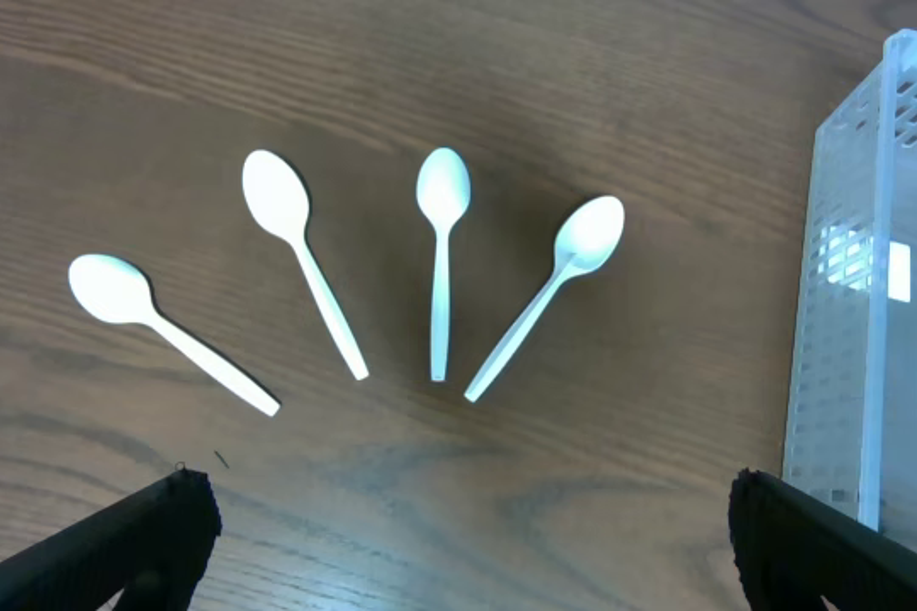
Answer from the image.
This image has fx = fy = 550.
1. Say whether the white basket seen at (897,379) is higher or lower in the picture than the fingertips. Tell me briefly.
In the picture, the white basket seen at (897,379) appears higher than the fingertips.
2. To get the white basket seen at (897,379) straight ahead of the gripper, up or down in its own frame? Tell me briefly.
Shift down.
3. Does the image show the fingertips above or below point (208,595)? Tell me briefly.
In the image, the fingertips are above point (208,595).
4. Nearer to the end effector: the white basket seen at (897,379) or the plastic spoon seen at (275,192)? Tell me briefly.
It would be the plastic spoon.
